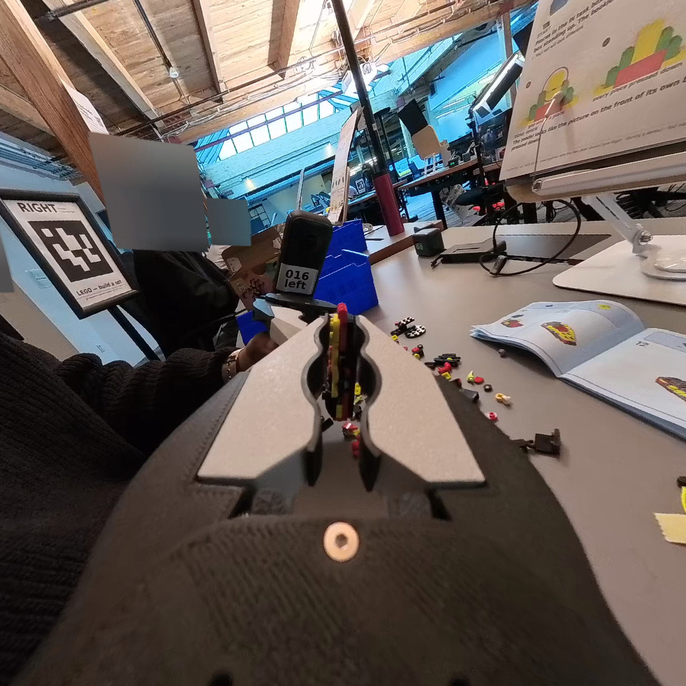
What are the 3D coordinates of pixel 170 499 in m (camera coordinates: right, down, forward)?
(-0.036, 0.032, 0.060)

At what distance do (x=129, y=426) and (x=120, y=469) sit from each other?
64 millimetres

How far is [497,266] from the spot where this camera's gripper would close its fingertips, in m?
0.46

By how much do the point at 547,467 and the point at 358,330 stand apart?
0.19 m

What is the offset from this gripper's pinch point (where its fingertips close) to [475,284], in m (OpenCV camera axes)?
(0.235, -0.089, 0.358)

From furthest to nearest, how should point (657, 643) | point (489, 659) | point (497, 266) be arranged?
point (497, 266) → point (657, 643) → point (489, 659)

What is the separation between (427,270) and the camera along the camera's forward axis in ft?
2.22

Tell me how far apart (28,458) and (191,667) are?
31.7 cm

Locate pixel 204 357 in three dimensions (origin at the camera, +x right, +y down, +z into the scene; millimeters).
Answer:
(-181, 19, 376)

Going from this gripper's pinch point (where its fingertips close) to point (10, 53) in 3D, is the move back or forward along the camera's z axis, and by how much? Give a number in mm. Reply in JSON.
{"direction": "forward", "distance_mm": 1191}

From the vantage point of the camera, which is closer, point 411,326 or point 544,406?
point 544,406

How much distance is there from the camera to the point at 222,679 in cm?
3.7

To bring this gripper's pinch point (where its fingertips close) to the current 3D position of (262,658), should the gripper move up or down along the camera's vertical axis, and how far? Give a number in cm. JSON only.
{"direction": "down", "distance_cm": 5.6}

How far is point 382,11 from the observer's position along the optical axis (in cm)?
497.6

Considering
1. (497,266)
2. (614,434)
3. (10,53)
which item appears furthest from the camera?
(10,53)

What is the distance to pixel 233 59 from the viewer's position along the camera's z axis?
4510mm

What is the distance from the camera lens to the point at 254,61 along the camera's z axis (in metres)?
4.80

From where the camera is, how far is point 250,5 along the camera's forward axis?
3721mm

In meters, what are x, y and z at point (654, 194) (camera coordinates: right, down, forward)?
(1.824, -0.869, 1.684)

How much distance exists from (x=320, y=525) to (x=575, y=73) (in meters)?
0.48

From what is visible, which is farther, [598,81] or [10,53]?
[10,53]

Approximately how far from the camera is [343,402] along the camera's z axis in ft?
0.51

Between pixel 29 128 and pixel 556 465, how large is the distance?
19.934 feet

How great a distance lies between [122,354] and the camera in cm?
404.1

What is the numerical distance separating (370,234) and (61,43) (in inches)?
170.39

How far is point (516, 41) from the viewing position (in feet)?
4.90

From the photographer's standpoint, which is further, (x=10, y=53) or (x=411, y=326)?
(x=10, y=53)
